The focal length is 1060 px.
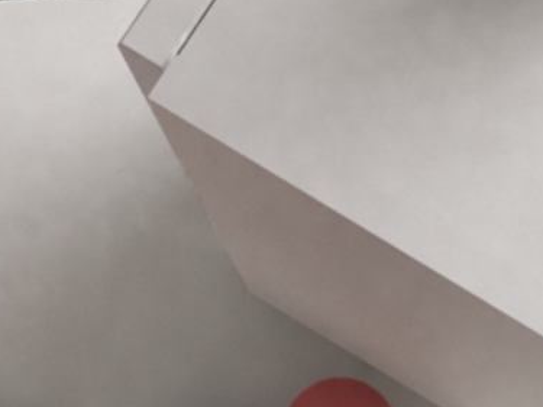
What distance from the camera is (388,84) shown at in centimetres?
27.5

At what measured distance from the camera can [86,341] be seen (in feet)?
2.47

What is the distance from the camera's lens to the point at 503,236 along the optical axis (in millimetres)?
267

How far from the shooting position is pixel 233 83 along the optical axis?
277 millimetres

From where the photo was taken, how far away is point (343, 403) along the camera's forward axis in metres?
0.67

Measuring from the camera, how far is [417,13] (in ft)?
0.92
